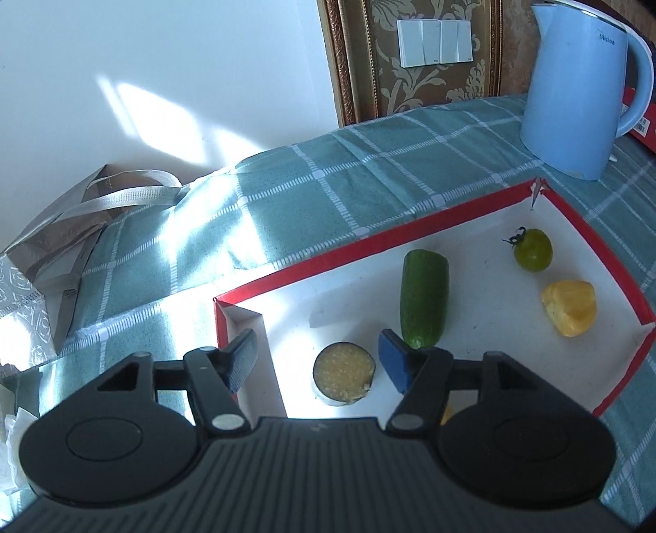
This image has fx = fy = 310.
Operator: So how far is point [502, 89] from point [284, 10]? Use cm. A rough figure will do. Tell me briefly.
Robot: Roughly 50 centimetres in a straight line.
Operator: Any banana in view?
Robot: No.
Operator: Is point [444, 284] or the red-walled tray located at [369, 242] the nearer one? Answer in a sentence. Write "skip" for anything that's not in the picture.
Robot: Point [444, 284] is the nearer one.
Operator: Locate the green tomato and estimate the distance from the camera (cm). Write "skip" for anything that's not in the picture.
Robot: [532, 249], 20 centimetres
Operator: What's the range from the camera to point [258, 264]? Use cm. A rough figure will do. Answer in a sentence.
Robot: It's about 27 centimetres away.
